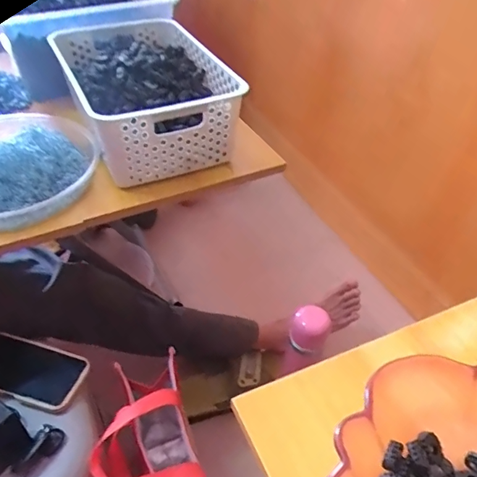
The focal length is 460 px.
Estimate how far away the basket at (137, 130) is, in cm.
68.7
